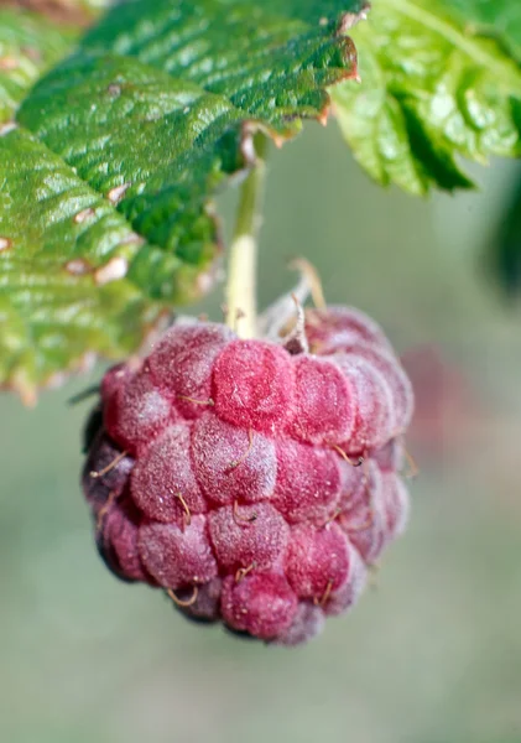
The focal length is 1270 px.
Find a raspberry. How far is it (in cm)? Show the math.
Position in the image: (253, 471)
Endpoints: (99, 550), (409, 389)
Size in the image = √((409 − 99)² + (550 − 389)²) = 349 px
True size ≈ 1.7 cm
Depth = focal length × true size / size in the image = 1270 × 1.7 / 349 = 6.2 cm
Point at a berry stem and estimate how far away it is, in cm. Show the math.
Position in the image: (246, 248)
Endpoints: (239, 334), (259, 134)
Size in the image = √((259 − 239)² + (334 − 134)²) = 201 px
True size ≈ 1.1 cm
Depth = focal length × true size / size in the image = 1270 × 1.1 / 201 = 7.0 cm
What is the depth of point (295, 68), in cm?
6.1
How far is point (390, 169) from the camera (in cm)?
7.2
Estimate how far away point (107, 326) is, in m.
0.053
